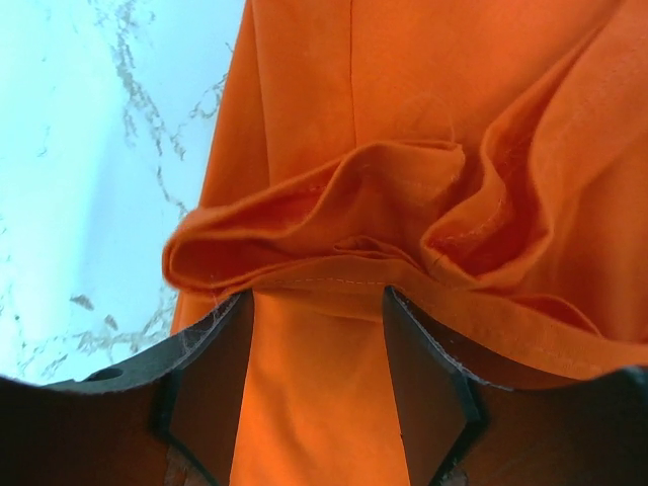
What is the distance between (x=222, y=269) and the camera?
5.63 inches

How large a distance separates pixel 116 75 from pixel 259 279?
13.2 centimetres

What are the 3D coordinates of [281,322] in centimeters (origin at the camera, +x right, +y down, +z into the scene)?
(-1.6, 3.2, 16.2)

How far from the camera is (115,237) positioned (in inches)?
7.94

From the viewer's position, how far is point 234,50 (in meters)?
0.17

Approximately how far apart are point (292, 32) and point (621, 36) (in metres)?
0.11

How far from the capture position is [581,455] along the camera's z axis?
4.1 cm

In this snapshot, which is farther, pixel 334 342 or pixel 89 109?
pixel 89 109

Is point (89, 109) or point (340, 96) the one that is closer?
point (340, 96)

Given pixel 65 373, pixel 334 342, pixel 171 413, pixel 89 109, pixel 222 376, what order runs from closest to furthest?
1. pixel 171 413
2. pixel 222 376
3. pixel 334 342
4. pixel 89 109
5. pixel 65 373

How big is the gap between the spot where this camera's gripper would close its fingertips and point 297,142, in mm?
61

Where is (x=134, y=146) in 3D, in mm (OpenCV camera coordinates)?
(-92, -48, 193)

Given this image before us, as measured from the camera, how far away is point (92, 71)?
0.636ft

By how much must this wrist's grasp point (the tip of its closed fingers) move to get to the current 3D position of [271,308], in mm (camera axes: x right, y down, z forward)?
(-19, 6, 13)

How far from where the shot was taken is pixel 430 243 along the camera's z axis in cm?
13.0

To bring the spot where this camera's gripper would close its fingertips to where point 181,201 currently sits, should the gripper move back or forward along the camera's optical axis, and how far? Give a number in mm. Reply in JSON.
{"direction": "forward", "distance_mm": 41}

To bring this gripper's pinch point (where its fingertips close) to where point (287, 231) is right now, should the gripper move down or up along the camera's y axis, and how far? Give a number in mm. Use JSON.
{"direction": "up", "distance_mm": 25}

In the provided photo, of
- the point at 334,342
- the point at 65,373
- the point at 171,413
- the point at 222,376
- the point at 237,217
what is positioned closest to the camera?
the point at 171,413

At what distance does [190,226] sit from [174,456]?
78mm

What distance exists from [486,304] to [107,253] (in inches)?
7.15

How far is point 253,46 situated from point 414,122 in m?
0.08

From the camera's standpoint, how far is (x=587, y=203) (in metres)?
0.14

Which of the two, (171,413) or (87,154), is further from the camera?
(87,154)

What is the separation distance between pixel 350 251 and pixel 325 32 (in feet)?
0.28

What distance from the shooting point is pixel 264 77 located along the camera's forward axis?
156mm

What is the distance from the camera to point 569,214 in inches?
5.32

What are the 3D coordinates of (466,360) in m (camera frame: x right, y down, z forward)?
(0.029, 0.024, 0.081)
